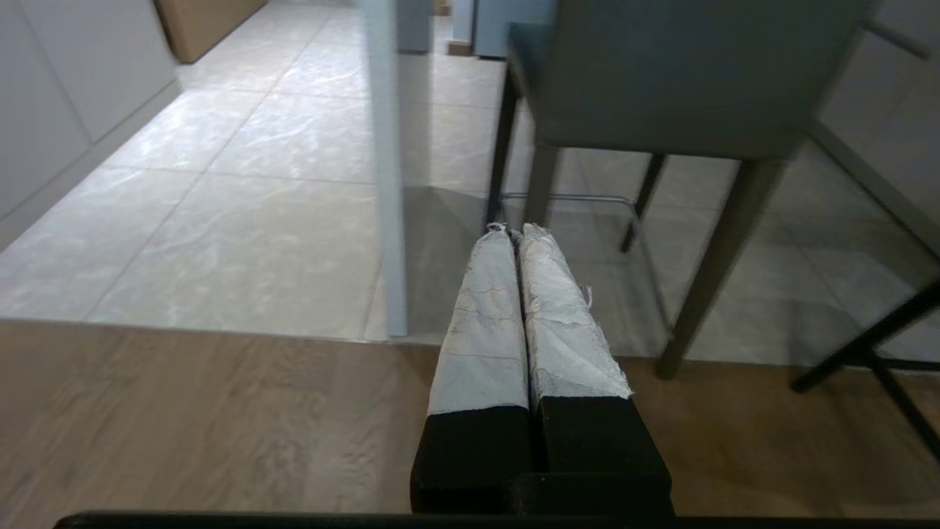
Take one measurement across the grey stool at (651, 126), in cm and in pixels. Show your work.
Physical size ≈ 49.9 cm
Endpoints: (509, 49), (771, 191)
Size in pixels = √((771 − 509)² + (191 − 49)²) = 298 px
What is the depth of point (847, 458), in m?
0.946
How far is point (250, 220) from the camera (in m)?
1.340
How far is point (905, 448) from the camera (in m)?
0.969
